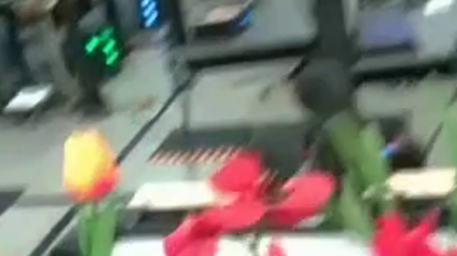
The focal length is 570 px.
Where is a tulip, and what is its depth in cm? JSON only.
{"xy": [91, 173], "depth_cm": 37.5}
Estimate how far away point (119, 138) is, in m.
3.775
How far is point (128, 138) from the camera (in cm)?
375.0
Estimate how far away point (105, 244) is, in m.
0.396
